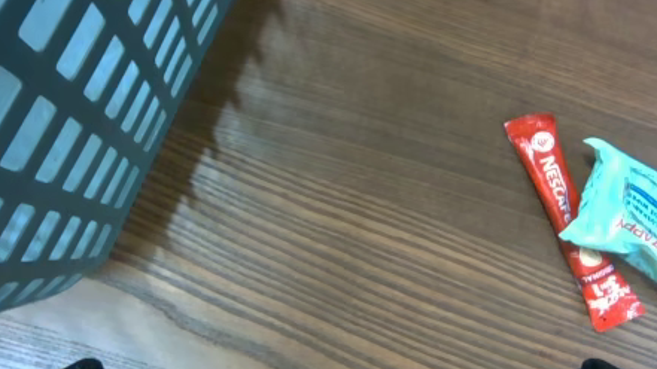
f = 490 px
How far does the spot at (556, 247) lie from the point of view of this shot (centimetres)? 32.3
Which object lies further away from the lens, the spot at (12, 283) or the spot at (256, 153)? spot at (256, 153)
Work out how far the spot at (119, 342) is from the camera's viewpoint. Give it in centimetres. 30.6
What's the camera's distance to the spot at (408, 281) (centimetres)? 31.7
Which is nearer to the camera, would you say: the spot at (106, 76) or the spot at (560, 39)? spot at (106, 76)
